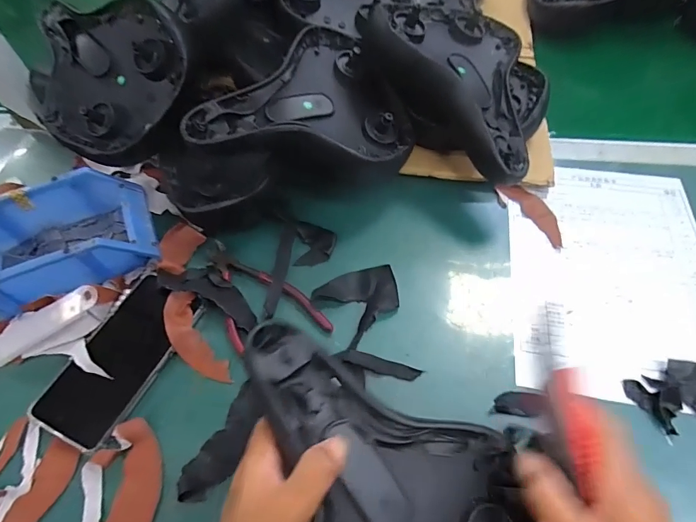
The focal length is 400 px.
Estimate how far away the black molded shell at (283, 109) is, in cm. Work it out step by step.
Opposite edges: (196, 106), (409, 154)
Physical size ≈ 24.3 cm
Size in the image = √((409 − 196)² + (154 − 106)²) = 218 px
Depth = focal length × physical size ÷ size in the image = 400 × 24.3 ÷ 218 = 44.6 cm
